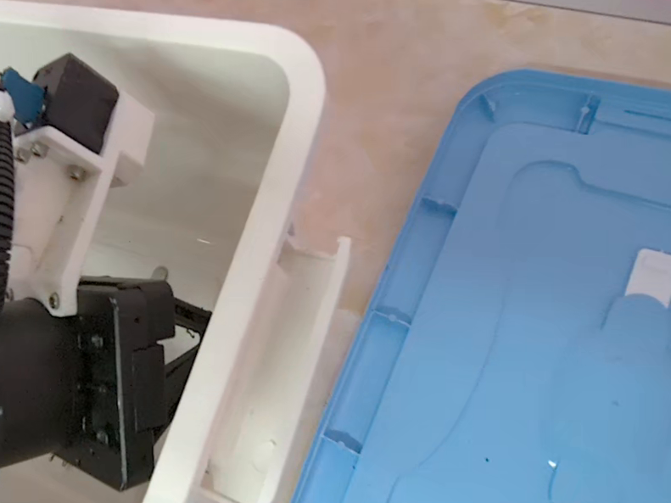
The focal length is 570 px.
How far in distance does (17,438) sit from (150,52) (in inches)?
6.34

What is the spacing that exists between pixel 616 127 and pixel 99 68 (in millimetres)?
298

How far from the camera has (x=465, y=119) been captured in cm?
40.4

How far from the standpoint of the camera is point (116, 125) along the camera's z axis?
0.21 meters

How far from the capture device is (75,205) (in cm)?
20.1

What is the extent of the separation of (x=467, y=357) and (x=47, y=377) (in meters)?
0.24

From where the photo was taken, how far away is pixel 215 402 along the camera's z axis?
17.7 centimetres

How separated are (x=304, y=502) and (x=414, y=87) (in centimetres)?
26.4

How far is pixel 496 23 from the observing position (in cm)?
43.8

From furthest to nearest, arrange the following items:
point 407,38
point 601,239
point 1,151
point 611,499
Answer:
point 407,38 → point 601,239 → point 611,499 → point 1,151

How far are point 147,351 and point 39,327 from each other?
0.130 ft

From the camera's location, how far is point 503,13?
1.444ft

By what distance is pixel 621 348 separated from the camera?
0.34m

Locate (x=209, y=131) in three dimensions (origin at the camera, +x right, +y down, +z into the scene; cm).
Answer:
(-6.3, -5.5, 27.8)

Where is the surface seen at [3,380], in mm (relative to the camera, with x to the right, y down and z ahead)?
(-107, 39, 163)

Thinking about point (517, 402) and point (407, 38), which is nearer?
point (517, 402)

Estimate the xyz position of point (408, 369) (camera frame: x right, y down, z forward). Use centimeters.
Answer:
(3.6, 6.3, 34.4)

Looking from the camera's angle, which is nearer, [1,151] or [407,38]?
[1,151]

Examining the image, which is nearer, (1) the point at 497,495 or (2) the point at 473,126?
(1) the point at 497,495

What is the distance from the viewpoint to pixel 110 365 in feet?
0.59

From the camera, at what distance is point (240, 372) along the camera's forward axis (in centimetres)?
19.2

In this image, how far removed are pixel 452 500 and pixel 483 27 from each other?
0.947 feet

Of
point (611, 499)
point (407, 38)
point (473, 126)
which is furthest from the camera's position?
point (407, 38)
